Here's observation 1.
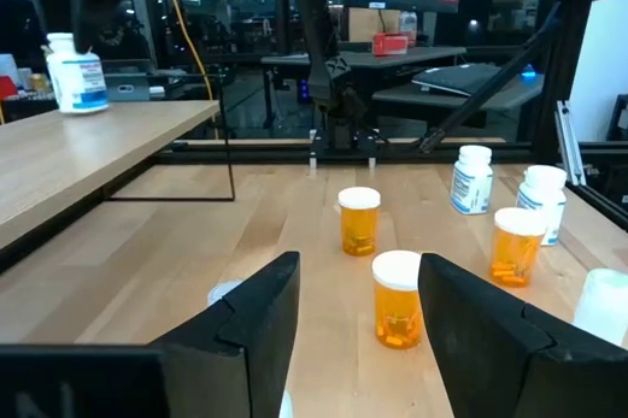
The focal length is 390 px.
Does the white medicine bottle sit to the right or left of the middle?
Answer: right
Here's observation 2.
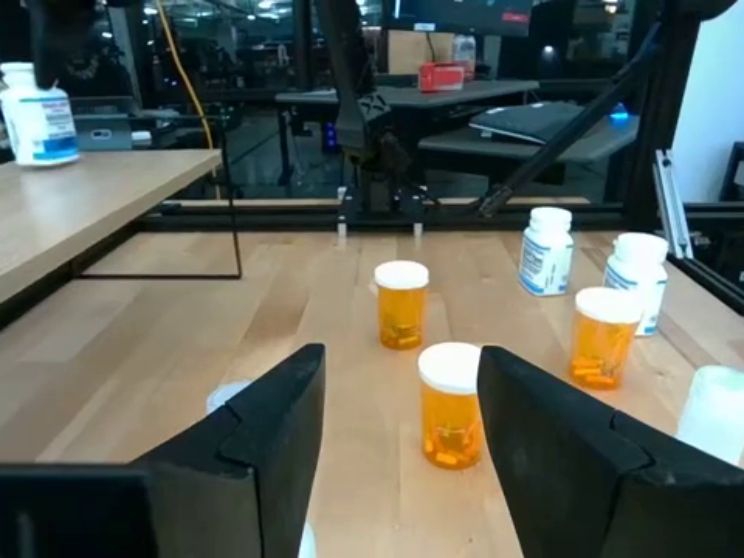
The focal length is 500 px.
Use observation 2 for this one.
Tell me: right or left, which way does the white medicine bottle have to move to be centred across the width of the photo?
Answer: left
